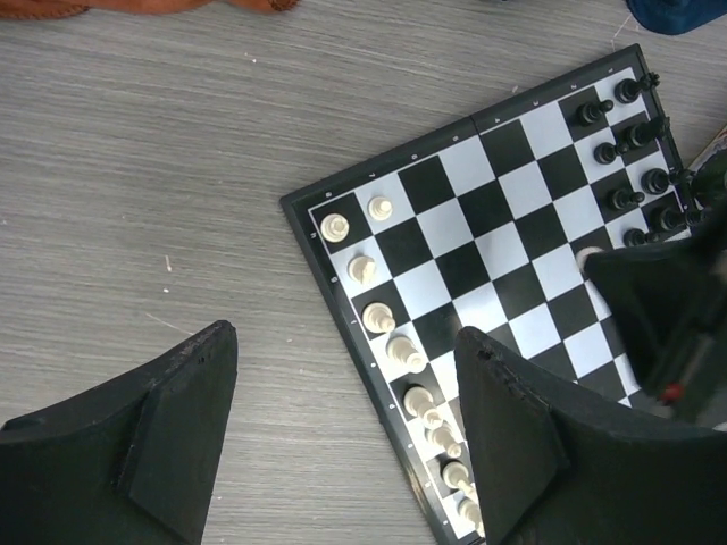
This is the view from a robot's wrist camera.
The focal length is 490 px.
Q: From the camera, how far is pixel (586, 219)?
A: 14.0 in.
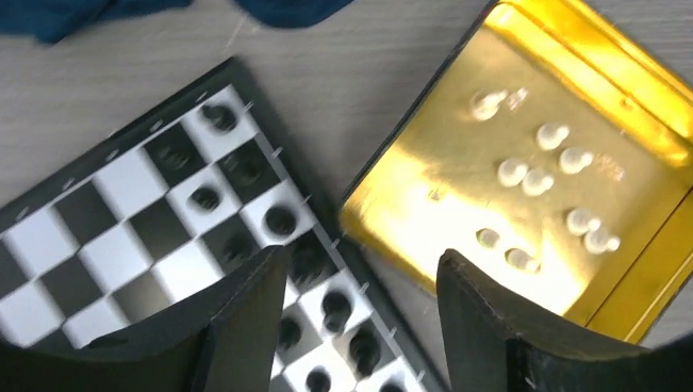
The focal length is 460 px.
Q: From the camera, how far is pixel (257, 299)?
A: 4.4 in.
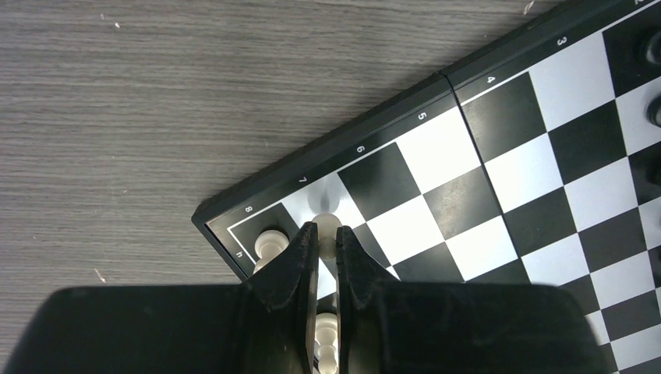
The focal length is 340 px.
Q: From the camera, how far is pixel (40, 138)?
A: 6.7 in.
